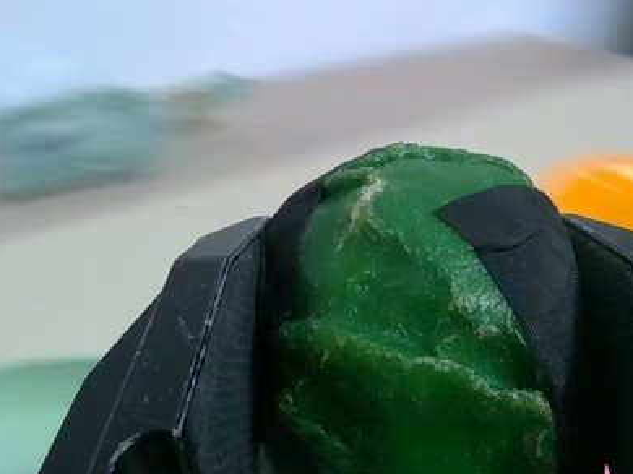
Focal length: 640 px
Which is the more faraway one, the point at (632, 62) or the point at (456, 250)?
Answer: point at (632, 62)
Depth estimate for the point at (413, 331), please. Answer in millimetres. Digits only.
Answer: 70
Is the point at (286, 247) nearer to the camera than the point at (156, 387), or the other way round?
Answer: point at (156, 387)
How far away from the viewer does the point at (314, 314) sit? Answer in millimetres. Digits only.
Answer: 75
How far is the point at (609, 250) from where the picture was taken? Answer in millimetres. Digits only.
Answer: 76
